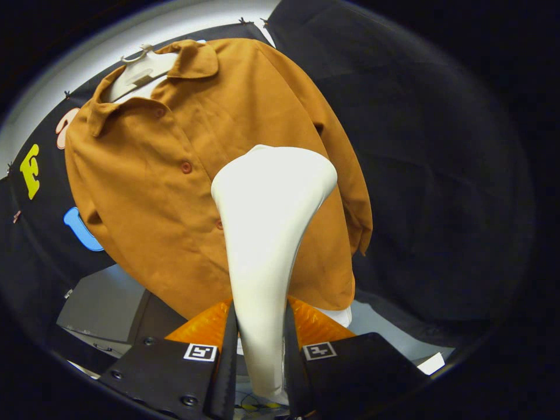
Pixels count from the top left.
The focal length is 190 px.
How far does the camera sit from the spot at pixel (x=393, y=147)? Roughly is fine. 56 centimetres
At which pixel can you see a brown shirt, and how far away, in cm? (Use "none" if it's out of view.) (x=151, y=192), 23 centimetres
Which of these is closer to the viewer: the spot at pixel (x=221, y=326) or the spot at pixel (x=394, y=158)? the spot at pixel (x=221, y=326)
